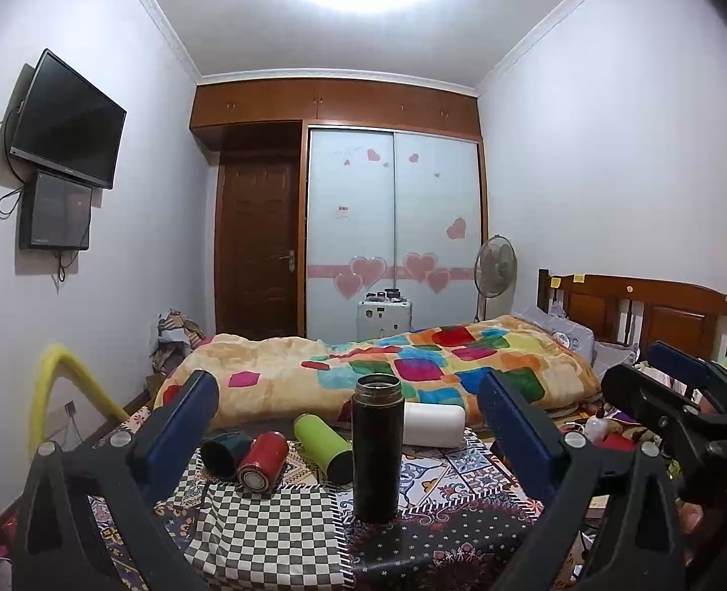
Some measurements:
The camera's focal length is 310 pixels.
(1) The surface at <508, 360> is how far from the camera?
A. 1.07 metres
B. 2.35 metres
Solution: A. 1.07 metres
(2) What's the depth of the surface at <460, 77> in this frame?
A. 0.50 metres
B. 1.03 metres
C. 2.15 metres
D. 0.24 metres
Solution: C. 2.15 metres
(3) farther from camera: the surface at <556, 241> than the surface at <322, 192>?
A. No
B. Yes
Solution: A. No
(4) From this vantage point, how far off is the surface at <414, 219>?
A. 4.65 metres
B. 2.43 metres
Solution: B. 2.43 metres
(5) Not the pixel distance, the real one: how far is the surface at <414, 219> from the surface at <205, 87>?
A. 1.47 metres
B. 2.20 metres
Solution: B. 2.20 metres
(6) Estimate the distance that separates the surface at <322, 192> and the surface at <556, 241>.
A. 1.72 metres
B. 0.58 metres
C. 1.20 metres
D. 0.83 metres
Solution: A. 1.72 metres
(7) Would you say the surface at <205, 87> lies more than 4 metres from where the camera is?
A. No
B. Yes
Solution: A. No
